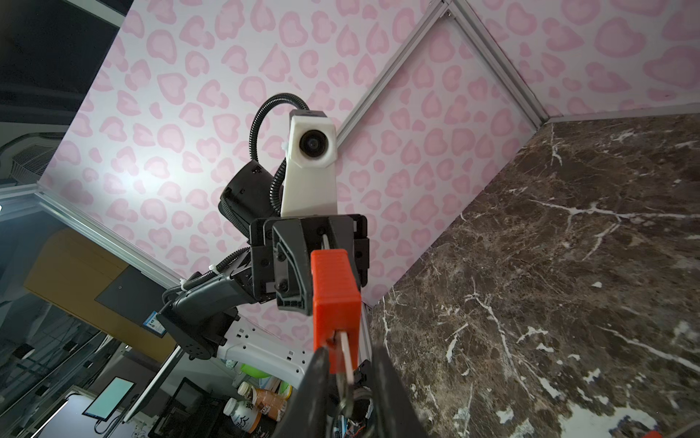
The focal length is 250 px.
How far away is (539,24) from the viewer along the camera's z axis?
1.631 feet

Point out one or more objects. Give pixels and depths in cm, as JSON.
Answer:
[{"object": "key", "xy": [345, 350], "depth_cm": 8.7}]

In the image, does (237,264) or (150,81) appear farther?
(150,81)

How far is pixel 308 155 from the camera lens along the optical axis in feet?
0.614

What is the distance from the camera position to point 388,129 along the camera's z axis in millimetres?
689

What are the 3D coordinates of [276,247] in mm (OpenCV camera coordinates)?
(-54, 20, 186)

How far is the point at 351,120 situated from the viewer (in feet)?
2.115

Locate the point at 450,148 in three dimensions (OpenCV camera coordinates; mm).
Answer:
(297, -195, 713)

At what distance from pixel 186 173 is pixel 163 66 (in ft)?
0.810

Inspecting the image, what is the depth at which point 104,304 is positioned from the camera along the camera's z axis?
76.9 cm

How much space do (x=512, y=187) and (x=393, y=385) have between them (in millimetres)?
659

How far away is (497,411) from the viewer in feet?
1.138

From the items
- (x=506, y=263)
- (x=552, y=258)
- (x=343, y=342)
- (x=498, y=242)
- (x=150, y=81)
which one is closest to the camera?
(x=343, y=342)

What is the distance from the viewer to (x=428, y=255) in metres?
0.700

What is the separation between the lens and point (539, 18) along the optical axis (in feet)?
1.598

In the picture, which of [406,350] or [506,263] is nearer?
[506,263]

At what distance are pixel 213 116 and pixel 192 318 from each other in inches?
19.30

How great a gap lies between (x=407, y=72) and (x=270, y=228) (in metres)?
0.630
